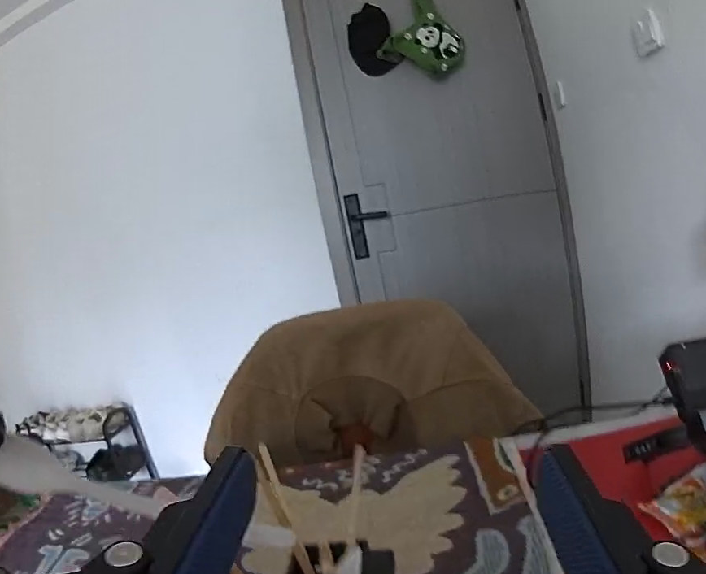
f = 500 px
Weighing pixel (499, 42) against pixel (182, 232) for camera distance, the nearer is pixel (499, 42).
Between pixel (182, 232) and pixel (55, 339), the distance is 0.86 metres.
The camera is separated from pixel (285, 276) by 1.87 metres.
